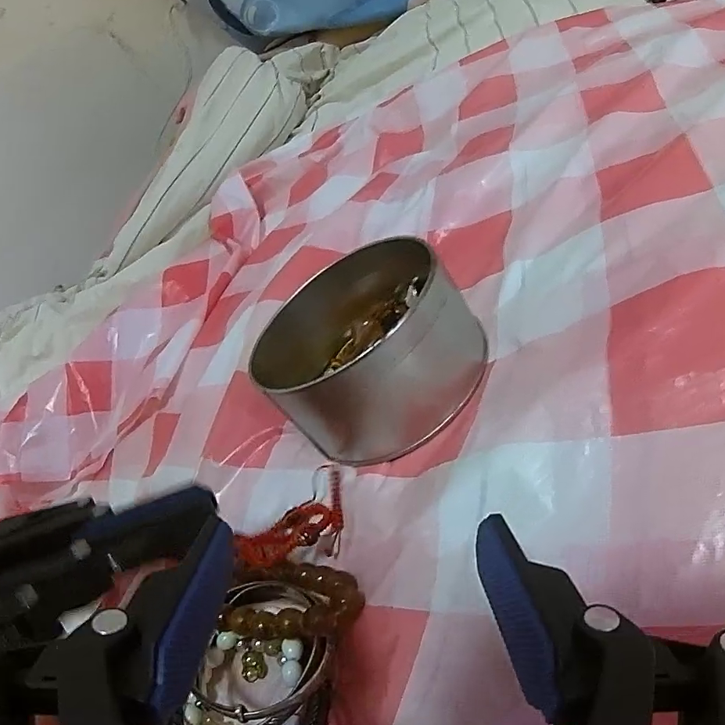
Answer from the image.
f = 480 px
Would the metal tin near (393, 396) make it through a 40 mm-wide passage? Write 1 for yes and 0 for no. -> 0
